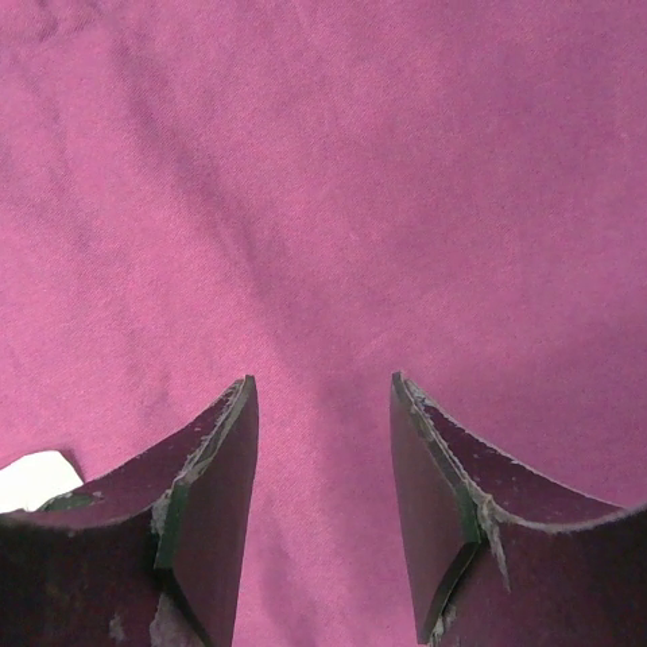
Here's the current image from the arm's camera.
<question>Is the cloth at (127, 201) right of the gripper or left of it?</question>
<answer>left</answer>
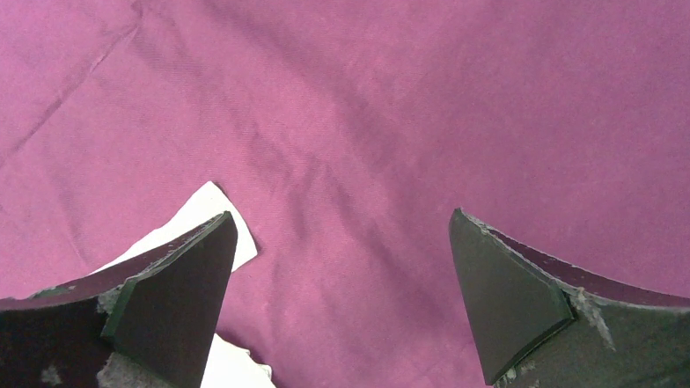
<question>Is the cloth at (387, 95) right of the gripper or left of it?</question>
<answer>right</answer>
